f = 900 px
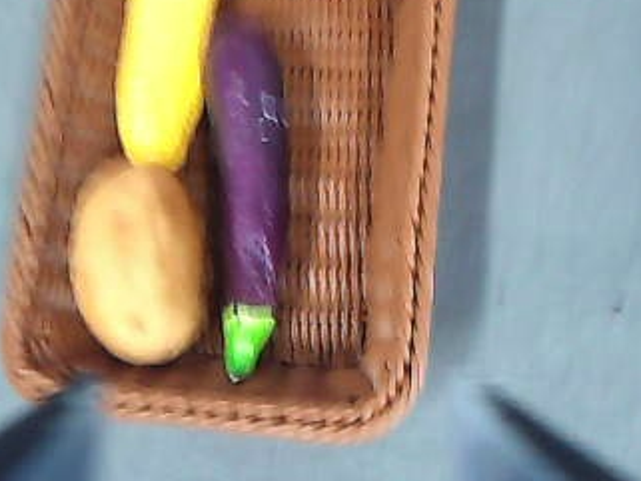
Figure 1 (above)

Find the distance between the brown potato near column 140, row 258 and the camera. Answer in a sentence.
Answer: The estimated depth of the brown potato near column 140, row 258 from the camera is 404 mm.
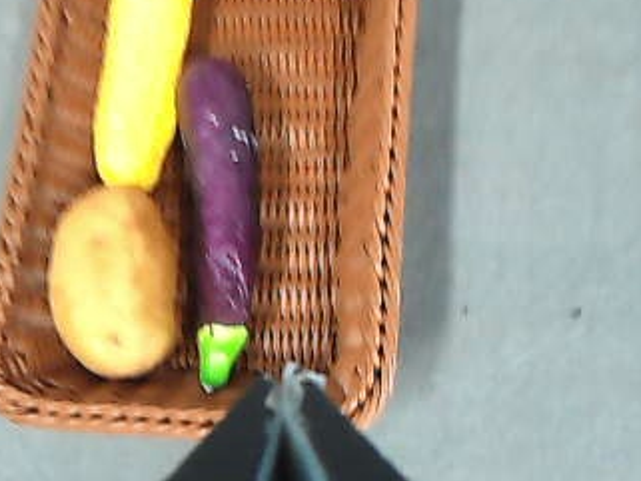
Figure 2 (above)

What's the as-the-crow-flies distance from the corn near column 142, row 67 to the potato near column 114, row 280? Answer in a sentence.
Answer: A straight line from the corn near column 142, row 67 to the potato near column 114, row 280 would be 116 mm long.
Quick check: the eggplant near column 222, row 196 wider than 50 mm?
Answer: No.
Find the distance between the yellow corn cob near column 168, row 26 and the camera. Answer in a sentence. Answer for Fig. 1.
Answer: The yellow corn cob near column 168, row 26 appears at a camera distance of 441 mm.
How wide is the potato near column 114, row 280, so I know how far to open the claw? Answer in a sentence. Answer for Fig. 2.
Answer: For the potato near column 114, row 280, the width is 61 mm.
